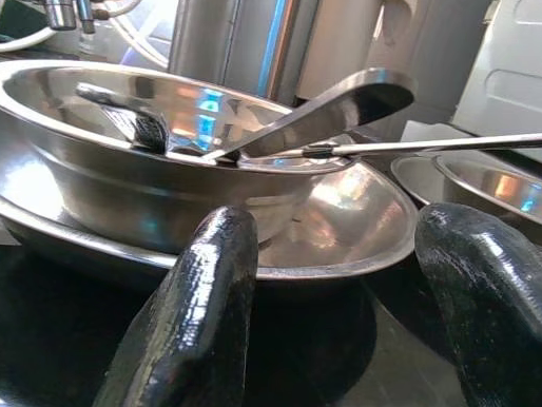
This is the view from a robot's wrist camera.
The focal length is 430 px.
If I'm looking through this camera, how far away is pixel x=214, y=105? Answer in a sentence. -> I'd estimate 22.6 cm.
If I'm looking through this camera, how far away is pixel x=197, y=302? Answer in a sentence. -> I'd estimate 6.4 cm.
If I'm looking through this camera, how far away is pixel x=141, y=266? Answer in a sentence. -> I'd estimate 11.3 cm.
If I'm looking through this camera, how far away is pixel x=360, y=320? Answer in a sentence. -> I'd estimate 16.1 cm.
If I'm looking through this camera, how far away is pixel x=246, y=263? Answer in a sentence. -> I'd estimate 8.4 cm.
